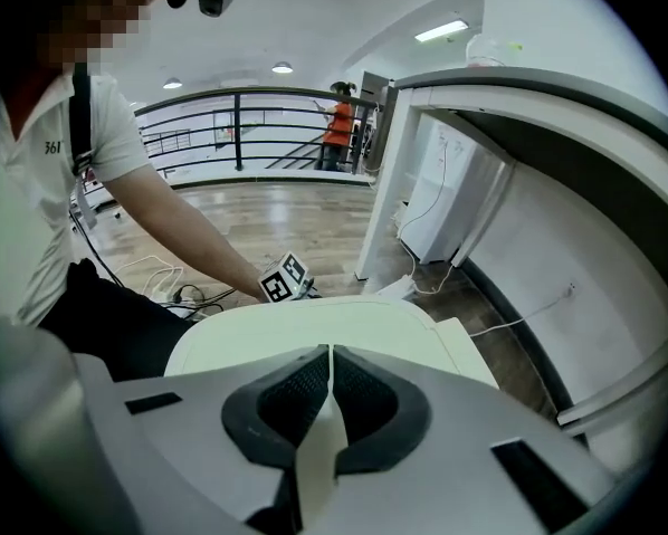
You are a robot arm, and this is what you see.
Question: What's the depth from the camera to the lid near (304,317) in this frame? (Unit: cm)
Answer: 15.2 cm

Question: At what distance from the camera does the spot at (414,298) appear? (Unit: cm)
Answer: 73.8 cm

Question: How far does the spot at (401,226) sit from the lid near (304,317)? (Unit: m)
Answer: 1.081 m

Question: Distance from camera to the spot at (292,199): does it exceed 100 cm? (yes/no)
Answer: yes

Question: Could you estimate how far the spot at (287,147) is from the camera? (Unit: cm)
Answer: 175.1 cm

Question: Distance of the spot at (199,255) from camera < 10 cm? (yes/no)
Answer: no

